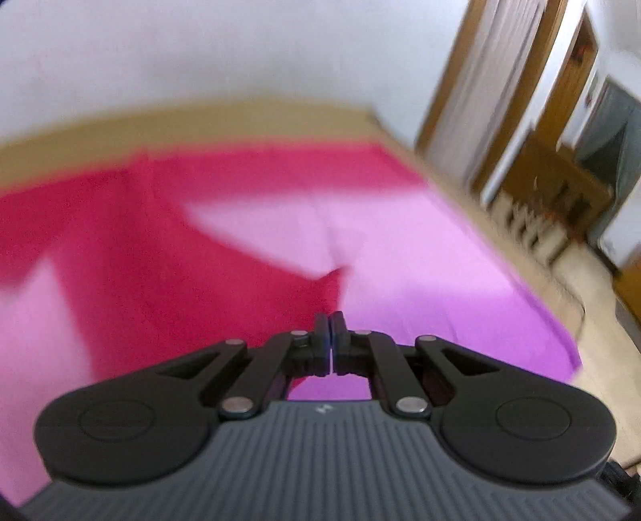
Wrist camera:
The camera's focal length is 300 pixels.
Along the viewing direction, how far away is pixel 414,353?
Roughly 8.9 centimeters.
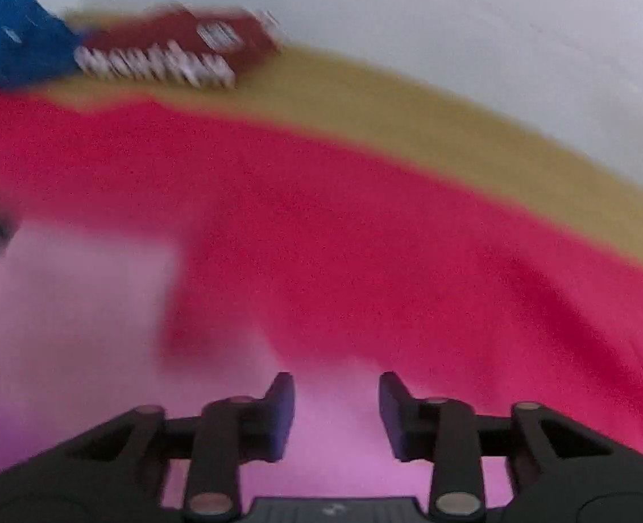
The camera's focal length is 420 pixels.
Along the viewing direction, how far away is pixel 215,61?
Roughly 52.4 centimeters.
